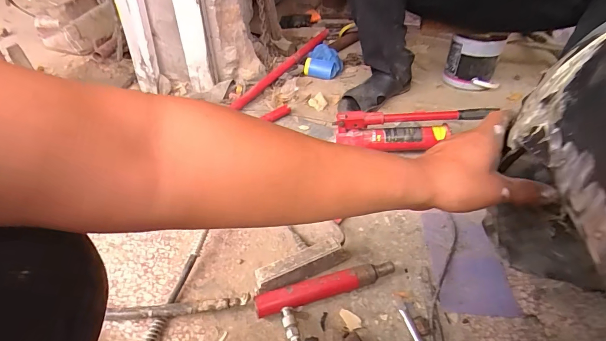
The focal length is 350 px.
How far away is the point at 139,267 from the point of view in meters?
0.699

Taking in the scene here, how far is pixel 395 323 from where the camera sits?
0.622 metres

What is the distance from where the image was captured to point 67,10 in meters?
1.612

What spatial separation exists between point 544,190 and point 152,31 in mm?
1146

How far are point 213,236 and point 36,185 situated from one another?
591 mm

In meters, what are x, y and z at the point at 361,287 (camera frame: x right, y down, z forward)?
(0.108, 0.217, 0.661)

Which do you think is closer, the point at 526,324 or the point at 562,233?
the point at 562,233

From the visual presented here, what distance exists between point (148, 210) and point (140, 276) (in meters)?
0.537

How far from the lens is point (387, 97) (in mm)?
1065

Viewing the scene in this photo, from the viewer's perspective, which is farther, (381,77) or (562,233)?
(381,77)

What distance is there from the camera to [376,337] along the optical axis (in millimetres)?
604

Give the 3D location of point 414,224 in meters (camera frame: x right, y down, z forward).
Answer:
(0.242, 0.117, 0.774)

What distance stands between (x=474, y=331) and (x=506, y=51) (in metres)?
1.005

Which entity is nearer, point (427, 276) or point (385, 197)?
point (385, 197)

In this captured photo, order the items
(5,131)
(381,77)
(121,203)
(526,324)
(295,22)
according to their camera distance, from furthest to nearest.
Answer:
1. (295,22)
2. (381,77)
3. (526,324)
4. (121,203)
5. (5,131)

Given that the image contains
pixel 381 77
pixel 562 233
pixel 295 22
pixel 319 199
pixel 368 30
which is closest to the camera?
pixel 319 199

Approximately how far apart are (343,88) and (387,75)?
18.4 cm

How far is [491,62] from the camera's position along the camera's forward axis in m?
1.084

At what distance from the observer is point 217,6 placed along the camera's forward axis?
1013mm

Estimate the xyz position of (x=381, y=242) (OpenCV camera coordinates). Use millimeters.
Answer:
(165, 150, 744)

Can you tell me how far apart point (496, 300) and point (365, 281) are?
234 millimetres

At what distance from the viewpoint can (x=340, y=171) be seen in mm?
292

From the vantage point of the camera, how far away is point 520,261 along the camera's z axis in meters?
0.489
